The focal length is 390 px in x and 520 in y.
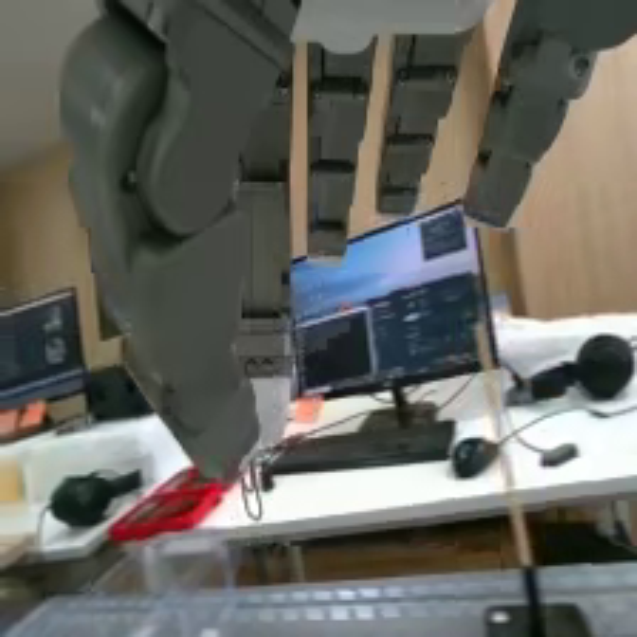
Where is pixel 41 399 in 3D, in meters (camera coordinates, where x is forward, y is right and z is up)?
(1.504, -1.096, -0.242)

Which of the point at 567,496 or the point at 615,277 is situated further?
the point at 615,277

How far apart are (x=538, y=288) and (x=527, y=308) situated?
10.9cm

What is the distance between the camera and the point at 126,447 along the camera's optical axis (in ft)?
3.58

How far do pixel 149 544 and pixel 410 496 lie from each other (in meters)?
0.43

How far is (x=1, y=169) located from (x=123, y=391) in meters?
3.26

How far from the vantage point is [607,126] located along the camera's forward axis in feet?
7.09

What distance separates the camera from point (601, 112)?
2160 mm

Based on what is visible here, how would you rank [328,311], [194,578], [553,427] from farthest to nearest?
1. [328,311]
2. [553,427]
3. [194,578]

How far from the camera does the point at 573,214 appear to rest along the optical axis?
7.295 feet

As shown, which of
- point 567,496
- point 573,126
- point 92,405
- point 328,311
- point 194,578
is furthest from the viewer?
point 573,126

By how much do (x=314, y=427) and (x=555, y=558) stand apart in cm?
65.4

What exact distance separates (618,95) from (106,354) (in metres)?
3.72

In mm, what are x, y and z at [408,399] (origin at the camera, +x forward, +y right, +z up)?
(1180, 258, -188)

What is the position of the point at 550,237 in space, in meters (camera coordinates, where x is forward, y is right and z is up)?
(2.261, 1.330, 0.352)

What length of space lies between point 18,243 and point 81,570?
11.302 feet

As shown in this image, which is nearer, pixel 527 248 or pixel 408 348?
pixel 408 348

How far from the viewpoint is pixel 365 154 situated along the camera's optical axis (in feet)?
8.81

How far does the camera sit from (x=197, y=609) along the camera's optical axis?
1.136ft

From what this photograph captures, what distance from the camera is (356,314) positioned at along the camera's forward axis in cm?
107.0

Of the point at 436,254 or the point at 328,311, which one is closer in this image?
the point at 436,254

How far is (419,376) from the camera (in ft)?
3.26

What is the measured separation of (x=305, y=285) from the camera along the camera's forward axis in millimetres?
1138
